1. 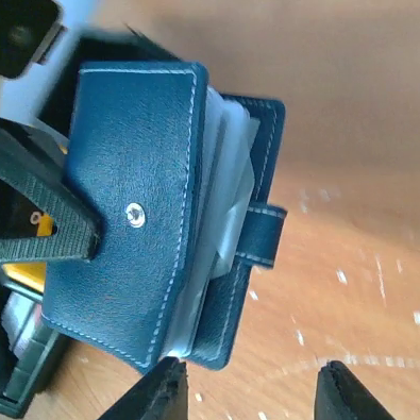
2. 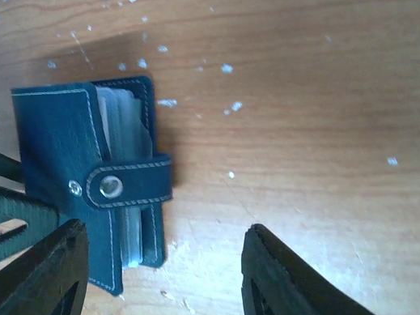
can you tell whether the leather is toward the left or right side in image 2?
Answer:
Left.
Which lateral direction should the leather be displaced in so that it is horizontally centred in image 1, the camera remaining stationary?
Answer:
Right.
